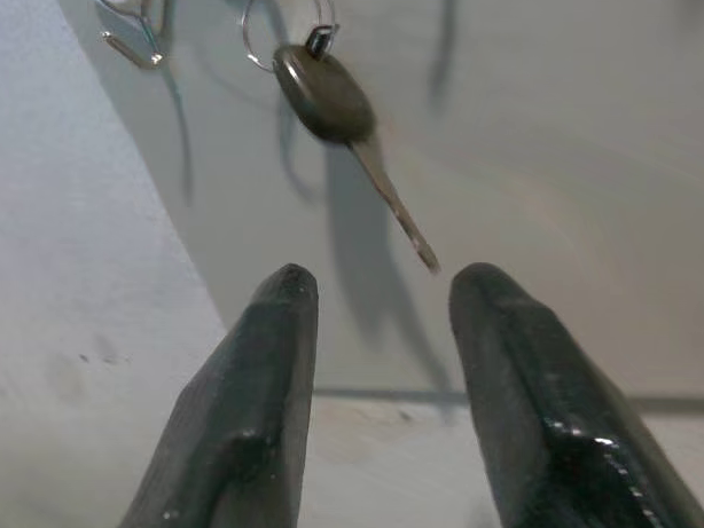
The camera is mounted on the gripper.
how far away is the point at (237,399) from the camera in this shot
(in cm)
About 6.1 cm
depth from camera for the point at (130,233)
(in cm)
About 25.0 cm
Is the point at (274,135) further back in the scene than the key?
Yes
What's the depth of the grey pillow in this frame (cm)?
This image doesn't seem to have a grey pillow in it.
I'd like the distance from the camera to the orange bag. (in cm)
I don't see an orange bag.
